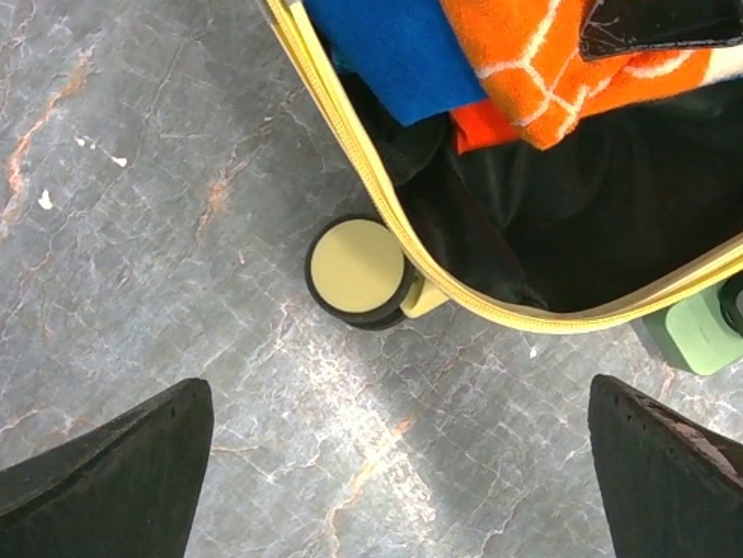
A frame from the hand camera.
Query: Pretend the robot grabs the blue garment at (370, 0) and brings it to the green power strip at (699, 342). Does the gripper carry it left or right in the frame?
Result: right
Query: jaws left of the caster wheel at (357, 265)?
Result: nope
Query: If the blue garment at (370, 0) were slid to the green power strip at (699, 342), which way would it move in the image, down or up?
Result: down
Query: The caster wheel at (357, 265) remains still. In the picture, must the blue garment at (370, 0) travel down or up to get to it?
Result: down
